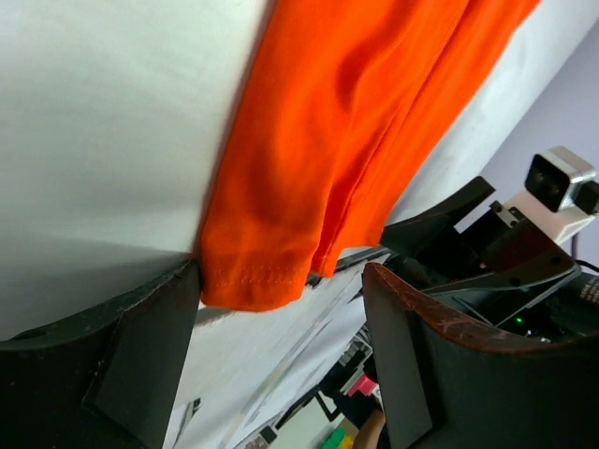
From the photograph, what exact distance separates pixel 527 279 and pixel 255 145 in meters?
0.250

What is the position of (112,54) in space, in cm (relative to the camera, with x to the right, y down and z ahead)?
(-3.7, -3.6, 7.6)

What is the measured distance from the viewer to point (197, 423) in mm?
355

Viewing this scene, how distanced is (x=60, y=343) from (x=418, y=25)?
0.162 metres

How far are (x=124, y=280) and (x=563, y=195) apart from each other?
326 millimetres

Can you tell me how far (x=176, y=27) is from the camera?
82 millimetres

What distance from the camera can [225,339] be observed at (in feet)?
0.742

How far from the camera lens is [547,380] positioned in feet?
0.149

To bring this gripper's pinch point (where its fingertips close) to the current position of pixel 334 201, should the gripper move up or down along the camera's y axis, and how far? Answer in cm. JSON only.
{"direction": "up", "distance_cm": 3.1}

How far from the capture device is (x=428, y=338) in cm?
7.7

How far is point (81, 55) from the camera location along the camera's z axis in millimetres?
72

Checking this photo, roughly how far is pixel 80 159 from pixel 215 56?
42 mm

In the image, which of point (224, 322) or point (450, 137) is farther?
point (450, 137)

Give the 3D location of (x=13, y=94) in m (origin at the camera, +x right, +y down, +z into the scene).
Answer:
(-0.052, -0.025, 0.067)

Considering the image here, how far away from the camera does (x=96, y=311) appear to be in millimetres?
92

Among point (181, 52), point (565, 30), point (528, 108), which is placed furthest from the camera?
point (528, 108)

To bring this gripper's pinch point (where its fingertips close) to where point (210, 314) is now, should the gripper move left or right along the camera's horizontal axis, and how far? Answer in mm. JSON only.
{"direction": "left", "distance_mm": 38}

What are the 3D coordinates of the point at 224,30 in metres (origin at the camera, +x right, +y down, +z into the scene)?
(-0.017, -0.050, 0.091)

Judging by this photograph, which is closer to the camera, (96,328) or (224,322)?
(96,328)

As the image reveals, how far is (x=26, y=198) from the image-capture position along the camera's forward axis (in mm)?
82

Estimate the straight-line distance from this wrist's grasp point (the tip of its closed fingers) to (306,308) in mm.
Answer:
188

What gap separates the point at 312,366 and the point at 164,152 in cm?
67.6

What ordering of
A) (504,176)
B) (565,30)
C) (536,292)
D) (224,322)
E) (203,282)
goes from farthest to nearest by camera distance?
(504,176), (565,30), (536,292), (224,322), (203,282)

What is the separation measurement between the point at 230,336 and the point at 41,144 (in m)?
0.175

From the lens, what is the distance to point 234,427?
1.752 ft

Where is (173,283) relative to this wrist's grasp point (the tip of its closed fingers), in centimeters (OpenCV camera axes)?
(-3.3, 0.1, -3.0)

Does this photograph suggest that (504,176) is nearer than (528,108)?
No
